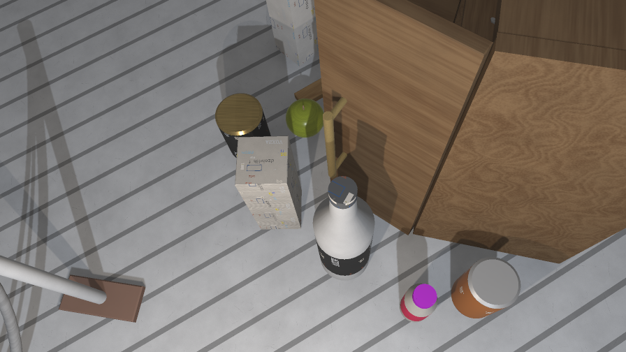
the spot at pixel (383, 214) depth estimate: 777 mm
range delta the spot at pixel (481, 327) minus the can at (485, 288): 98 mm
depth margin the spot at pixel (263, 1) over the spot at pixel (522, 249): 248 mm
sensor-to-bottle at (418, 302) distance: 643 mm
